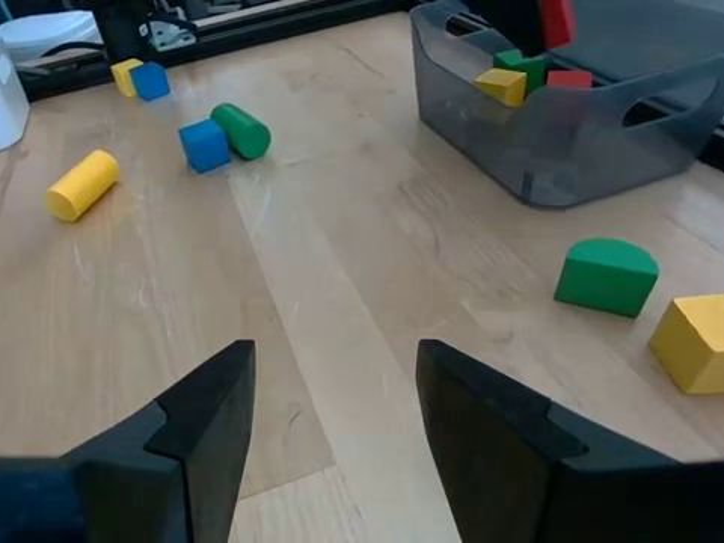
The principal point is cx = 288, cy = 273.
hey, could you tell me where the green cylinder is compared to the gripper's fingertips? i'd like x, y, z in meters, with the camera's axes being x right, y down, z forward. Answer: (-0.046, -0.135, 0.286)
